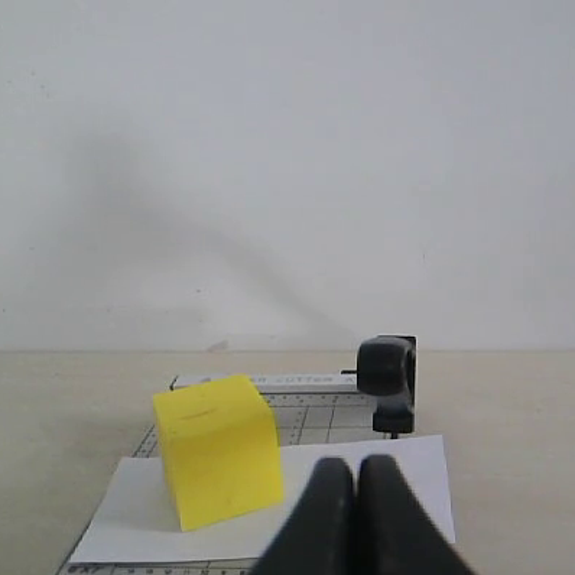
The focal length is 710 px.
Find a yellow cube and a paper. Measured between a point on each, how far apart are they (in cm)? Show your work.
Yellow cube: pixel (218, 432), depth ≈ 40.0 cm
Paper: pixel (135, 523), depth ≈ 41.8 cm
Difference in the image plane ≈ 7.6 cm
Depth difference = 41.8 - 40.0 = 1.8 cm
Distance = sqrt(difference in the image plane^2 + depth difference^2) = sqrt(7.6^2 + 1.8^2) = 7.8 cm
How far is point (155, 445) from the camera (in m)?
0.491
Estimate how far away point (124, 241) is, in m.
0.685
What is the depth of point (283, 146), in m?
0.631
